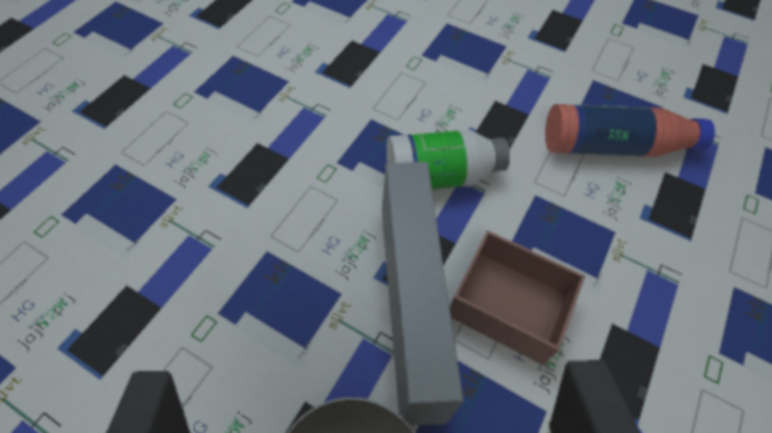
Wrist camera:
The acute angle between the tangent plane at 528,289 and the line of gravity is 90 deg.
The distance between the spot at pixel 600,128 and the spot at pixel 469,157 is 131 mm.
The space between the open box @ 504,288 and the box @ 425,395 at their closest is 11 mm.
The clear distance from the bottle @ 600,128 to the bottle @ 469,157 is 53 mm.
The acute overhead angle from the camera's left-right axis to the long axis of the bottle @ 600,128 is 1 deg.
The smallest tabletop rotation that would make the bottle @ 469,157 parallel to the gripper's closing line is 6 deg.
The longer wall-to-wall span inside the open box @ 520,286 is 77 mm.
